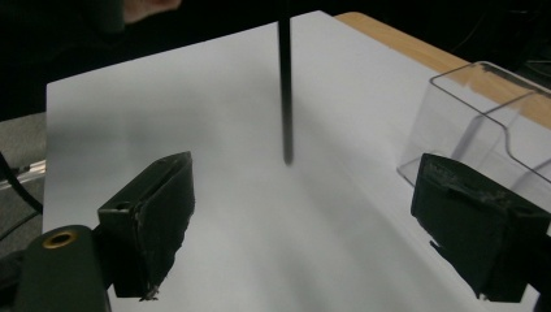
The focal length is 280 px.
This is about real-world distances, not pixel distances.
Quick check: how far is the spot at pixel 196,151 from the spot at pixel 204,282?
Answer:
About 14.5 cm
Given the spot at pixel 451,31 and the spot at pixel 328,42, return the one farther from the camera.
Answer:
The spot at pixel 451,31
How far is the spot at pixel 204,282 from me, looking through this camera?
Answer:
About 21.4 cm
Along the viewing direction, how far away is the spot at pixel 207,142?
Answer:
About 32.2 cm
